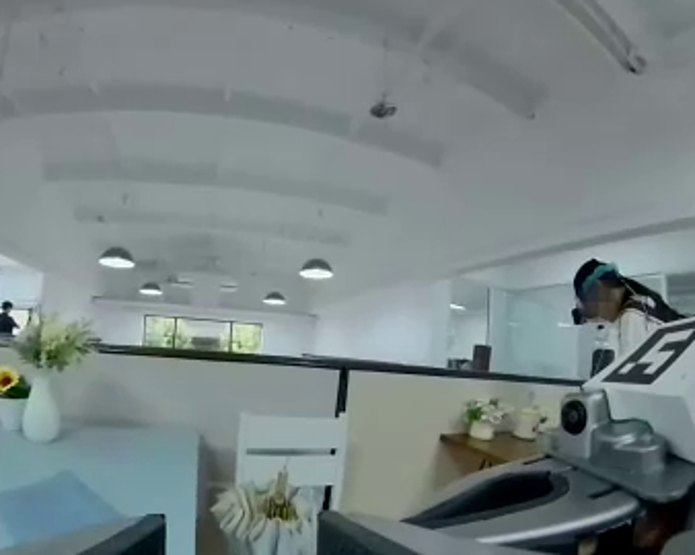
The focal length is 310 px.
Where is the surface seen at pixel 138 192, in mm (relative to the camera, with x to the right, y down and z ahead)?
(-2989, -1472, 4083)

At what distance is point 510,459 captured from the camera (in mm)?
1035

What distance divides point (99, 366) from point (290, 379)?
2.217 ft

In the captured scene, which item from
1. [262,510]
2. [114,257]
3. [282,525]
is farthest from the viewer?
[114,257]

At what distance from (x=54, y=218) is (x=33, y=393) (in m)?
5.195

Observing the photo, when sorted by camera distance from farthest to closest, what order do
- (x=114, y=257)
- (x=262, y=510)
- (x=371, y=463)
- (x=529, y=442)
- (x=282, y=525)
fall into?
(x=114, y=257)
(x=529, y=442)
(x=371, y=463)
(x=262, y=510)
(x=282, y=525)

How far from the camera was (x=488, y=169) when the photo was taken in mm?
4218

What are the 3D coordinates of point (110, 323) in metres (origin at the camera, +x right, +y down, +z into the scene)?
(-4.087, 0.619, 4.369)

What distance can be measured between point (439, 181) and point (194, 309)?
4.481m

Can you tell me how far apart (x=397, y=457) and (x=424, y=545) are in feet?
4.401

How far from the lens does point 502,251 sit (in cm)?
396.7

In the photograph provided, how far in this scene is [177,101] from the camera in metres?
3.109

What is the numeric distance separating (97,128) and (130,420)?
398.7 cm

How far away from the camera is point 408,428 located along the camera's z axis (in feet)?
4.079

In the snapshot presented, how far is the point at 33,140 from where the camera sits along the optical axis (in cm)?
274.3

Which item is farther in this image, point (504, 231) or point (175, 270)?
point (175, 270)

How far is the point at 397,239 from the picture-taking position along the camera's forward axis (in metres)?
5.475

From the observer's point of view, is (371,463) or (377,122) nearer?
(371,463)

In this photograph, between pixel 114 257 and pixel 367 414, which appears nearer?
pixel 367 414

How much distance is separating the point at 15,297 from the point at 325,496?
6.136 m

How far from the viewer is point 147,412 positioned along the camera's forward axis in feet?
2.621

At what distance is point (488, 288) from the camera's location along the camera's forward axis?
5.473m

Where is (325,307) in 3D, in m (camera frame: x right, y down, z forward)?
(-0.401, 0.564, 6.108)
